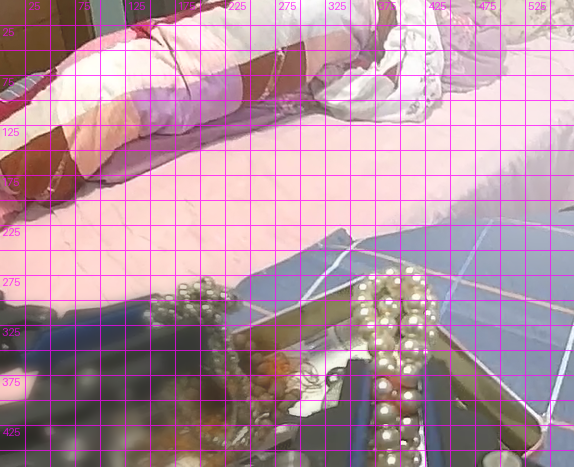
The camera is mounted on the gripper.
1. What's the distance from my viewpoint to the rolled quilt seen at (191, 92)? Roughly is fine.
around 889 millimeters
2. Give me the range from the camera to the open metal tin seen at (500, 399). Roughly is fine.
around 201 millimeters
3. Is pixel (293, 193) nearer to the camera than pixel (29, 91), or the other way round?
pixel (293, 193)
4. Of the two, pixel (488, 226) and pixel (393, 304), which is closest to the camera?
pixel (393, 304)
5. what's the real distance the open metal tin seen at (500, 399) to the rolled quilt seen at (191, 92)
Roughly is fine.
around 830 millimeters
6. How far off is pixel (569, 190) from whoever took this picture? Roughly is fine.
around 1012 millimeters
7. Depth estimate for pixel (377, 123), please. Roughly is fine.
around 942 millimeters
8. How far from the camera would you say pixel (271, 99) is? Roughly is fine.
around 991 millimeters
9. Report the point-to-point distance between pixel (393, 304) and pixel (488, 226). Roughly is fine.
around 266 millimeters
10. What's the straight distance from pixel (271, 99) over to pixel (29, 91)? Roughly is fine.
around 582 millimeters
